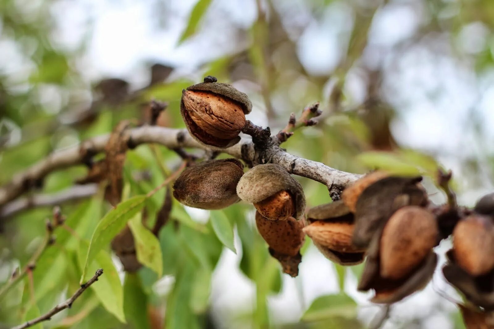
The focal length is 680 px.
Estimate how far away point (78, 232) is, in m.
0.48
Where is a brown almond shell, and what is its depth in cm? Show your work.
Location: (406, 241)
Opposite edges: (386, 277), (424, 209)
Span in the image = sqrt((424 - 386)^2 + (277 - 209)^2) = 78 px
Real span ≈ 3.1 cm
Depth = focal length * real span / span in the image = 680 * 3.1 / 78 = 27.0 cm
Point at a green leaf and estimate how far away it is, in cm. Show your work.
Location: (112, 226)
Opposite edges: (80, 282), (139, 195)
Span in the image = sqrt((139 - 80)^2 + (282 - 195)^2) = 105 px
Real span ≈ 5.9 cm
Depth = focal length * real span / span in the image = 680 * 5.9 / 105 = 38.2 cm
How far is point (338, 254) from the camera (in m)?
0.31
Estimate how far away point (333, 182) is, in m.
0.31
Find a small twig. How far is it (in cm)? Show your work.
Location: (63, 304)
Opposite edges: (12, 328), (102, 273)
Span in the image = sqrt((102 - 12)^2 + (328 - 273)^2) = 105 px
Real span ≈ 5.8 cm
Depth = focal length * real span / span in the image = 680 * 5.8 / 105 = 37.6 cm
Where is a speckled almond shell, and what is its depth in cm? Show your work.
Location: (209, 184)
Opposite edges: (173, 195), (243, 173)
Span in the image = sqrt((243 - 173)^2 + (195 - 173)^2) = 73 px
Real span ≈ 3.6 cm
Depth = focal length * real span / span in the image = 680 * 3.6 / 73 = 33.5 cm
